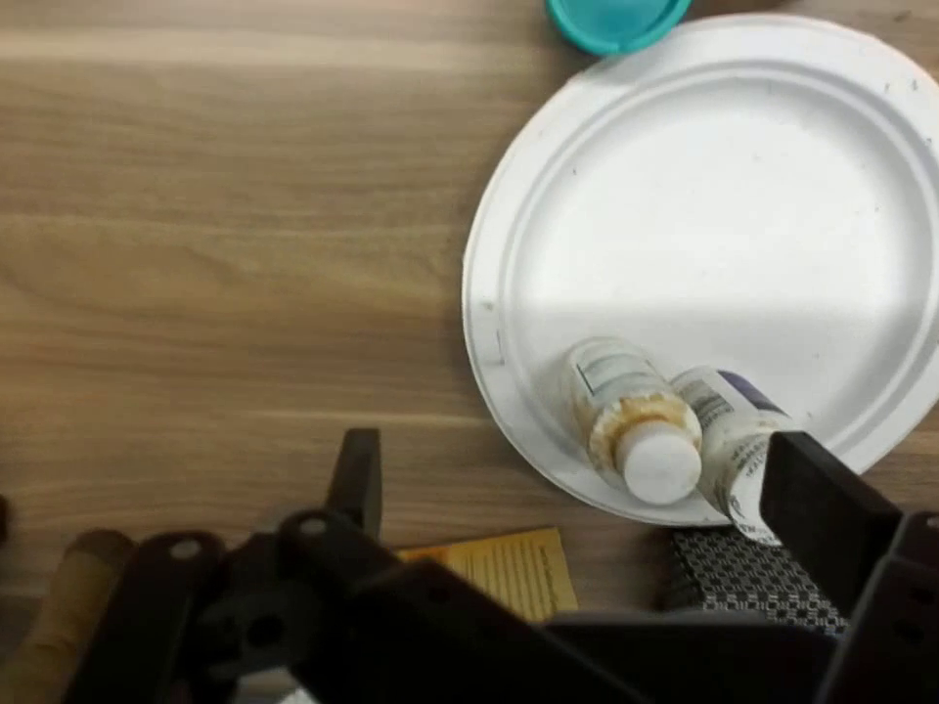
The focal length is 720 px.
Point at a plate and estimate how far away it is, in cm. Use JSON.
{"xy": [737, 211], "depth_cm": 30.9}
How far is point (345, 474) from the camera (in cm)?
13.4
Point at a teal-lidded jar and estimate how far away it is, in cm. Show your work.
Pixel: (612, 27)
Opposite edges: (558, 27), (672, 27)
Apparent size = 672 - 558 = 114 px
True size ≈ 3.8 cm
Depth = focal length × true size / apparent size = 720 × 3.8 / 114 = 24.0 cm
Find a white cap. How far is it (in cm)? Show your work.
Pixel: (655, 453)
Opposite edges: (638, 426), (680, 499)
Apparent size = √((680 - 638)² + (499 - 426)²) = 84 px
True size ≈ 3.0 cm
Depth = focal length × true size / apparent size = 720 × 3.0 / 84 = 25.7 cm
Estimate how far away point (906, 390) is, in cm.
31.5
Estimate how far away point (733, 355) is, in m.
0.33
